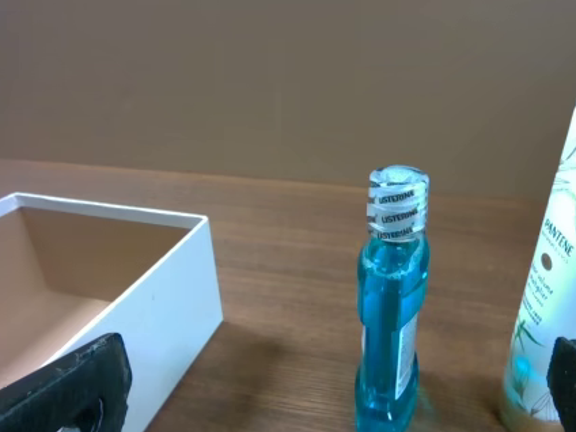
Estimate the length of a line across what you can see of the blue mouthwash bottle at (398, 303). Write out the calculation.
Real size: about 3.5 cm
Edges: (358, 303), (422, 304)
Size in the image = sqrt((422 - 358)^2 + (304 - 303)^2) = 64 px
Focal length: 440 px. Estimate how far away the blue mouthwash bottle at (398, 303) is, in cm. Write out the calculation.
Distance = focal length * real size / size in the image = 440 * 3.5 / 64 = 24.1 cm
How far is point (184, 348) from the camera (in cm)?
32.0
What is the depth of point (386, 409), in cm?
25.7
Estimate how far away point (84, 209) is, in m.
0.357
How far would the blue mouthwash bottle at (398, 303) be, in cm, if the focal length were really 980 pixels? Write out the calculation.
Distance = focal length * real size / size in the image = 980 * 3.5 / 64 = 53.6 cm
